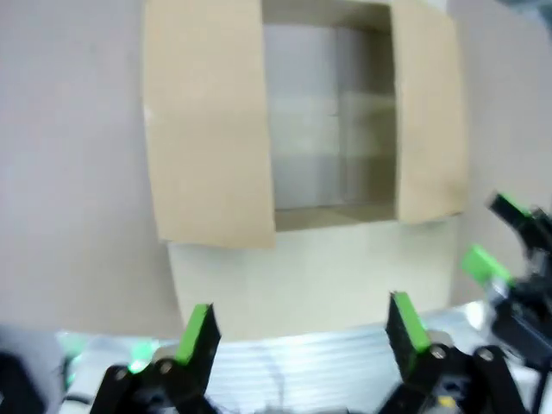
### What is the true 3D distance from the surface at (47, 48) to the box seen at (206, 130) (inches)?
12.4

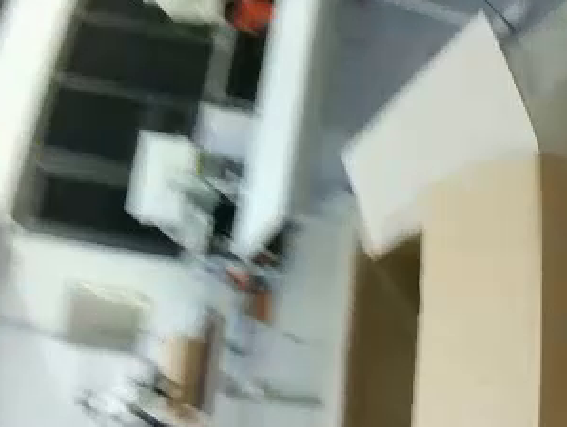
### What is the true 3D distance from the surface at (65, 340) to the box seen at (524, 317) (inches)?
206.6

